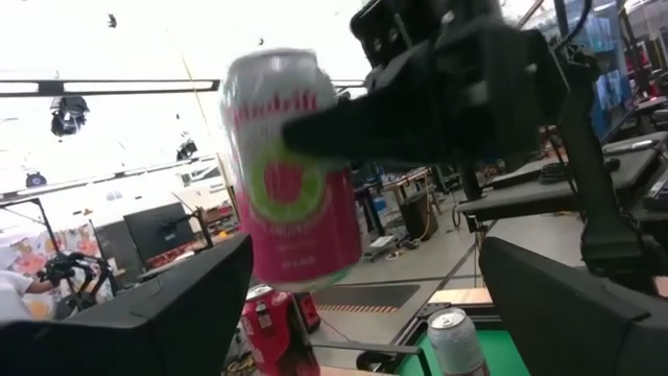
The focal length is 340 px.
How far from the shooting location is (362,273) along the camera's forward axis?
3.943 m

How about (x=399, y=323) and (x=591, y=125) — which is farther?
(x=399, y=323)

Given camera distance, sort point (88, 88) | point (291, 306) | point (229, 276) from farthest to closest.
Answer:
point (88, 88), point (291, 306), point (229, 276)

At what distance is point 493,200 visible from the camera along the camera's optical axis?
3.382ft

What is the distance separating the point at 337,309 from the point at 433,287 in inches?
35.87

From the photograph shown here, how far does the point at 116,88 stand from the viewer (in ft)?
8.162

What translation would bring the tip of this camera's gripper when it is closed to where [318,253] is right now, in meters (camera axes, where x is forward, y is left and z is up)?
(0.065, 0.019, -0.013)

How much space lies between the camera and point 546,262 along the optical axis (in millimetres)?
83

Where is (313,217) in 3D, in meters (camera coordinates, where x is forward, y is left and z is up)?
(0.171, 0.012, -0.013)

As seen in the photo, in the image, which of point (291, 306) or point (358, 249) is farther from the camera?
point (291, 306)

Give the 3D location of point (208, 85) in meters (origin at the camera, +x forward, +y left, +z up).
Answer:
(3.006, 1.149, 0.945)

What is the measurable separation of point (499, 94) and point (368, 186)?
4.452m

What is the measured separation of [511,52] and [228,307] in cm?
15.1

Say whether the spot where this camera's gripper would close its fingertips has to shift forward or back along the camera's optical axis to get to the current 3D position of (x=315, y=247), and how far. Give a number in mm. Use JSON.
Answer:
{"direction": "forward", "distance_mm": 64}

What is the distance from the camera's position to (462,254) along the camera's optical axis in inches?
134.57

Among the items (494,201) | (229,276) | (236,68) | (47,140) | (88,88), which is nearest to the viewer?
(229,276)

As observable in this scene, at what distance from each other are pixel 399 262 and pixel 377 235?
89.7 centimetres

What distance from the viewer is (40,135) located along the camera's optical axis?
11.959ft

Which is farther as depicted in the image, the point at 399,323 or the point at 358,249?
the point at 399,323

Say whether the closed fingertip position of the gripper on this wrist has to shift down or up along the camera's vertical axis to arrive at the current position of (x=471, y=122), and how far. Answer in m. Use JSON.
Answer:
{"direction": "up", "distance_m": 0.052}

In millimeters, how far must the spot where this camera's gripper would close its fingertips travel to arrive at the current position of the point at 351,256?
76

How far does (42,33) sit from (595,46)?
345.5 centimetres

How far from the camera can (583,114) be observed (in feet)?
1.572

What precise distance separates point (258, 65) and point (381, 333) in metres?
2.592

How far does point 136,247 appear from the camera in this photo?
2.738m

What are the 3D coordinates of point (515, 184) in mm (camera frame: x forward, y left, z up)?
(1106, -586, 22)

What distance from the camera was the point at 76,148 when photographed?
3.836 metres
